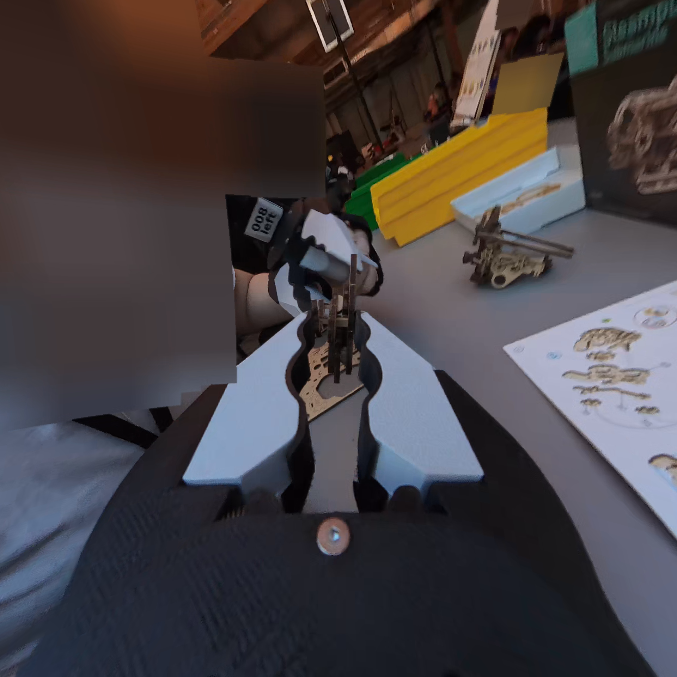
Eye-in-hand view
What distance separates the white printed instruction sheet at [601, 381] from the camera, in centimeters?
16.8 centimeters
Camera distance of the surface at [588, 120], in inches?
10.7 inches
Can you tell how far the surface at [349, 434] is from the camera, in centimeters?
23.6 centimeters
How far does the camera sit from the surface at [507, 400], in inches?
7.5 inches
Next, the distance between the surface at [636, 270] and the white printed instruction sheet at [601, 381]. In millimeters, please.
124 millimeters
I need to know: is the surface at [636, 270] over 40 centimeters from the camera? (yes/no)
no
